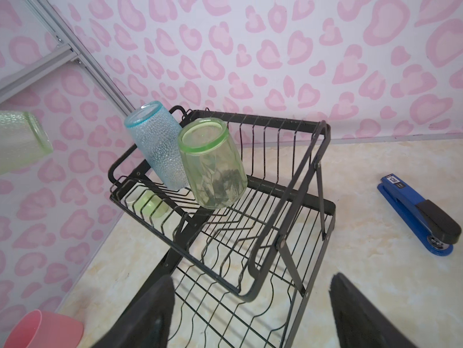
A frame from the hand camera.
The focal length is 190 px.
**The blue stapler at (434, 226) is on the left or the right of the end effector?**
right

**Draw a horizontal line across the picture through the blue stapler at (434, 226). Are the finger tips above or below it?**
below

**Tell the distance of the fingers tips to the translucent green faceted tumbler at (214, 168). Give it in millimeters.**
154mm

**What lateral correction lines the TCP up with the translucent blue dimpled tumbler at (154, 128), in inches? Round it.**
5in to the left

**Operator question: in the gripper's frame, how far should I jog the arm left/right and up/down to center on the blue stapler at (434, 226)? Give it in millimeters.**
295mm to the right / 119mm down

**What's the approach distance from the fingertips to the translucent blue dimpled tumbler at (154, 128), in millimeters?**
203mm

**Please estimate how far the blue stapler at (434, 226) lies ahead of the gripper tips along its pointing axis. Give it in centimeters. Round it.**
18cm

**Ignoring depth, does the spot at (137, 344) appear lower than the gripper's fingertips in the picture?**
yes

